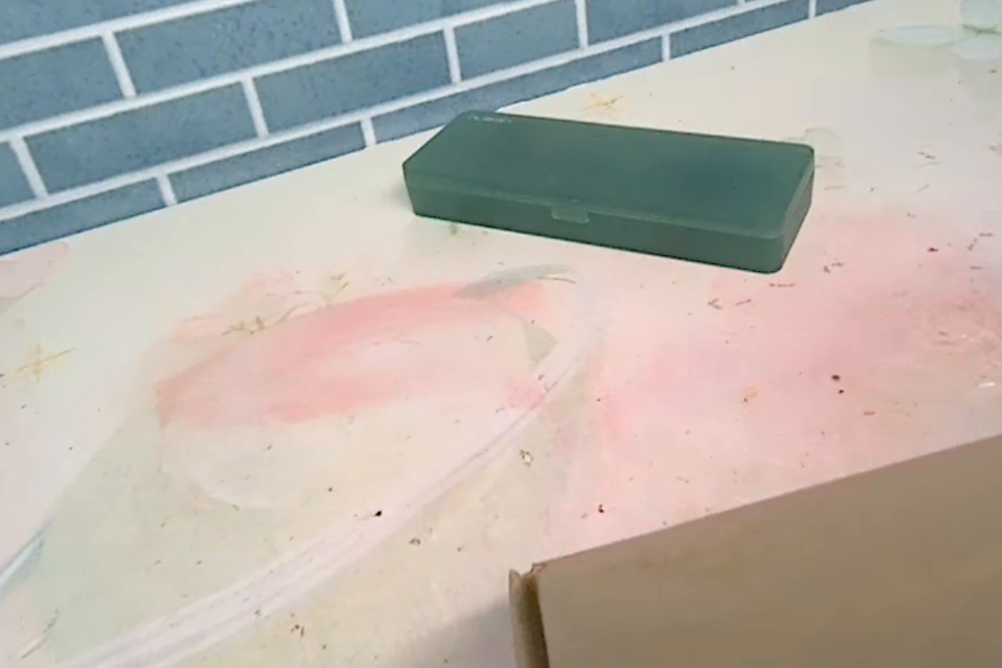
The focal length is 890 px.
> Suppose the image is mirrored so that its top and bottom trade places. Is the green case at 697,197 then on the right or left side?
right
> If you faced the camera, which of your ears, right or left, would be farther from the green case at 697,197?
right
